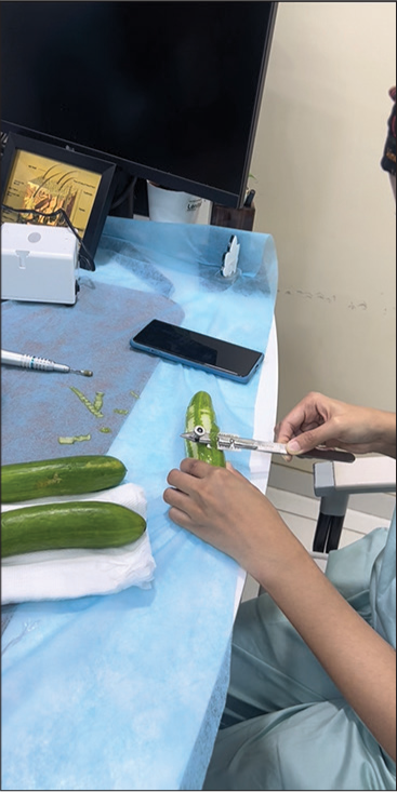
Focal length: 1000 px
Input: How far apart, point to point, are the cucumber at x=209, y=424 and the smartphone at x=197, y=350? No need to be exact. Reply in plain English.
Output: The distance is about 172 millimetres.
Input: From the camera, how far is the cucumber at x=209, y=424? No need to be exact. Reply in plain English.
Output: Approximately 1073 millimetres.
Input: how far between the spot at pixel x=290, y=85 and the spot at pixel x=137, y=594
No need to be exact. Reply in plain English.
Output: approx 852 millimetres
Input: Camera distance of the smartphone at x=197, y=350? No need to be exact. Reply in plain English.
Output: Approximately 1223 millimetres.
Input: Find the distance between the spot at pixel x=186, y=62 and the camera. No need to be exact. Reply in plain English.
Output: 1226 millimetres.
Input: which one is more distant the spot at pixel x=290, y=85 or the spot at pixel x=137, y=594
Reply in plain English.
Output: The farther one is the spot at pixel x=290, y=85.
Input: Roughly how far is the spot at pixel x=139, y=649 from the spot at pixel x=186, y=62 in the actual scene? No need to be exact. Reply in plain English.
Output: roughly 724 millimetres
